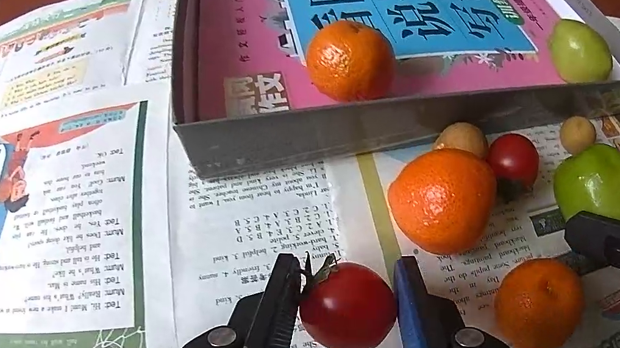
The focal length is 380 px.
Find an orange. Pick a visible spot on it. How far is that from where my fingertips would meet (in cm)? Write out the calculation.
Where the fingertips would meet: pixel (349, 266), depth ≈ 13.1 cm
Orange: pixel (441, 199), depth ≈ 13.4 cm
Ahead = object depth - fingertip depth = 13.4 - 13.1 = 0.3 cm
Right of the fingertips ≈ 3.3 cm
Down from the fingertips ≈ -2.4 cm
Straight-line distance = sqrt(ahead^2 + right^2 + down^2) = sqrt(0.3^2 + 3.3^2 + (-2.4)^2) = 4.1 cm
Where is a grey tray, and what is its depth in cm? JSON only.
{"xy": [220, 146], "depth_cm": 14.8}
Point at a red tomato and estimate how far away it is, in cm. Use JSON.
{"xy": [511, 155], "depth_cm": 16.3}
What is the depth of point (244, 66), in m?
0.195
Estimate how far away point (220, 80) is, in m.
0.186
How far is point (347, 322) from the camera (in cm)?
10.6
